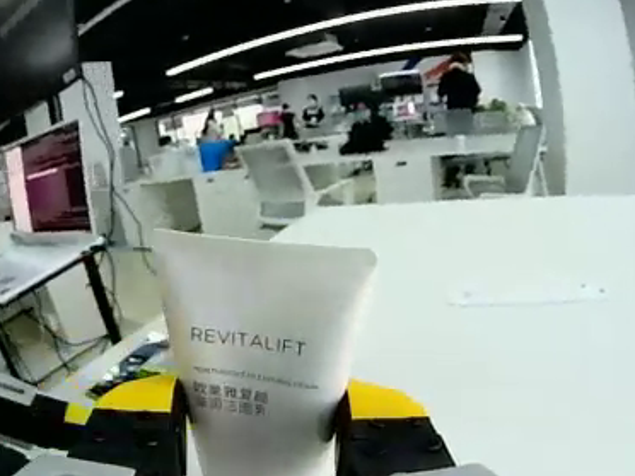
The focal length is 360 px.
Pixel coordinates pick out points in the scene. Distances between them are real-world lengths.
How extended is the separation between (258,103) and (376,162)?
3.168 meters

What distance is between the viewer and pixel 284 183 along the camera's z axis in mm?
2084

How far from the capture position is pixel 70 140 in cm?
54.9

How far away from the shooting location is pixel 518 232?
2.374 feet

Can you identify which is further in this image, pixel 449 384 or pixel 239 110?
pixel 239 110

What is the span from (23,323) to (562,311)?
2.858m

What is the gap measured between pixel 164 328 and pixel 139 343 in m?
0.055

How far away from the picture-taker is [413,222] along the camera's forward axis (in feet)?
2.995

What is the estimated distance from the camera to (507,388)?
32.0 centimetres

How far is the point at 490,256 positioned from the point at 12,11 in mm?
1051

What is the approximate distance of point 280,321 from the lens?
0.088m

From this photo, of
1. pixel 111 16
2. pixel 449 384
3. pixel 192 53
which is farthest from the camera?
pixel 192 53

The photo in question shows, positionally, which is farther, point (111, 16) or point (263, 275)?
point (111, 16)

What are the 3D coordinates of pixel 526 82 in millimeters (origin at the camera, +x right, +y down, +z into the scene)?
(2797, -1918, 3811)

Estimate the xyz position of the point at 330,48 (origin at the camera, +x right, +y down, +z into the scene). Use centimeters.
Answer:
(24.0, -252.7, 438.1)

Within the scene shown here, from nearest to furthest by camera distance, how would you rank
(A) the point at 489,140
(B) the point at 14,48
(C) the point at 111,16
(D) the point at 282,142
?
(B) the point at 14,48
(D) the point at 282,142
(A) the point at 489,140
(C) the point at 111,16

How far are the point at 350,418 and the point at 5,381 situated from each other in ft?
0.667

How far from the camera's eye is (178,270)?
0.091 metres

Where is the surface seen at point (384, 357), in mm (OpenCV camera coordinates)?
(84, 144, 415)

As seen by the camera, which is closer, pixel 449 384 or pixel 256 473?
pixel 256 473

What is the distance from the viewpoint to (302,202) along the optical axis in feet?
6.868

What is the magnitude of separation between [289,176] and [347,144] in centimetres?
84.7

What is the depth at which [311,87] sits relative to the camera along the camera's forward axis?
4828mm
